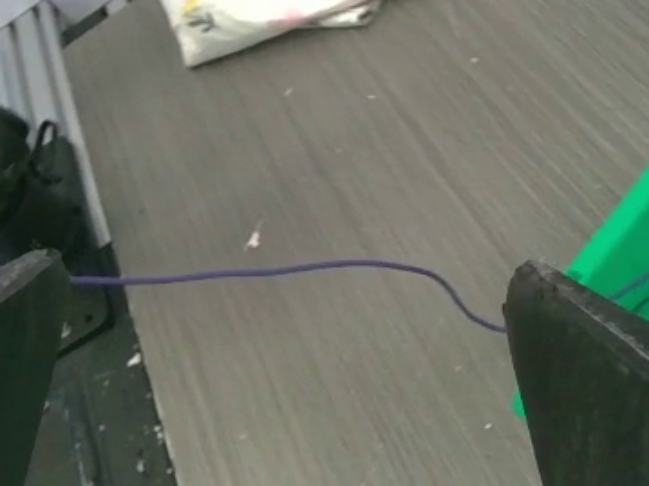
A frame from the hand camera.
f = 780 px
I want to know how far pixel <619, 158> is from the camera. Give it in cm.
44.4 cm.
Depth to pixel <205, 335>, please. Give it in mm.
505 mm.
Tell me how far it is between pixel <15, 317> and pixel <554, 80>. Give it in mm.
424 mm.
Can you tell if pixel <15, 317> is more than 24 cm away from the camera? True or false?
False.
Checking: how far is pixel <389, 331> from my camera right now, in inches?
17.9 in.
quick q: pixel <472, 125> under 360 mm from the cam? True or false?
False.
